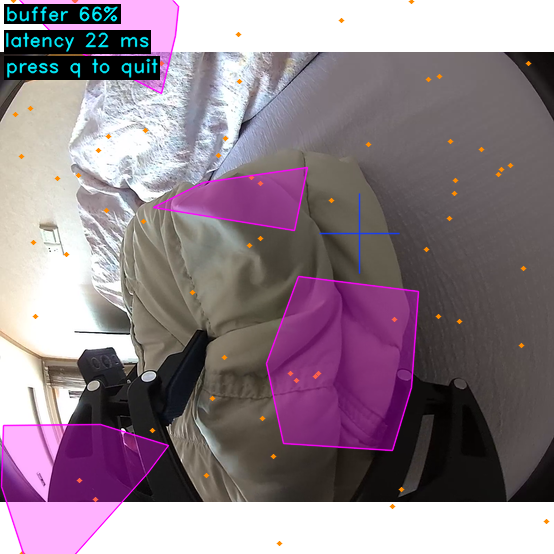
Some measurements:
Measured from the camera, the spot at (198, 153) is 259 mm away.
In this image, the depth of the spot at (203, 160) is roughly 271 mm.
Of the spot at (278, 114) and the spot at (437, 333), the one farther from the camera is the spot at (278, 114).
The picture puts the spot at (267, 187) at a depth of 84 mm.
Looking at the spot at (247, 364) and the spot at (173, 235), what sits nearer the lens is the spot at (247, 364).
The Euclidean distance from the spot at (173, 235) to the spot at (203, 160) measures 241 mm.
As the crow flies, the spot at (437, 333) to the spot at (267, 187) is 108 mm.
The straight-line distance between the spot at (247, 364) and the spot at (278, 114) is 239 mm.
